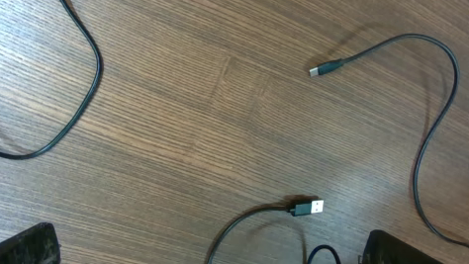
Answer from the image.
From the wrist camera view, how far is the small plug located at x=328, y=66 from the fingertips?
Approximately 221 mm
